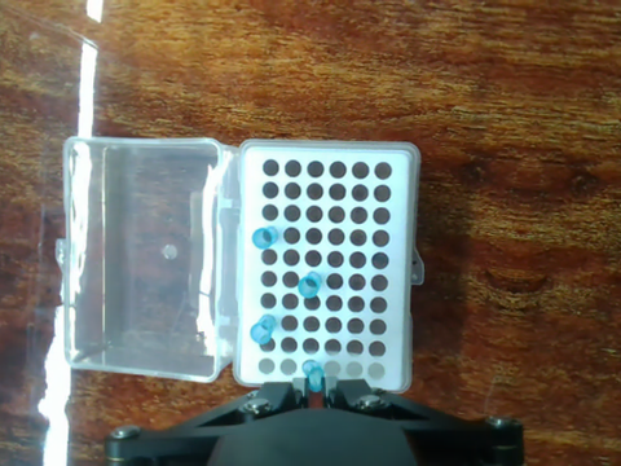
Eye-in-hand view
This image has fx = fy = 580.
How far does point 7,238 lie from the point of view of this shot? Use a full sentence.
The camera sees point 7,238 at a depth of 0.347 m.
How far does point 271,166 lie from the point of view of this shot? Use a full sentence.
The camera sees point 271,166 at a depth of 0.272 m.
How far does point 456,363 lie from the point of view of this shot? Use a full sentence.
The camera sees point 456,363 at a depth of 0.328 m.
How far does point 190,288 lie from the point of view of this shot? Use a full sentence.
The camera sees point 190,288 at a depth of 0.337 m.
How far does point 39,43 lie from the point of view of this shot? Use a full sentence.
The camera sees point 39,43 at a depth of 0.336 m.
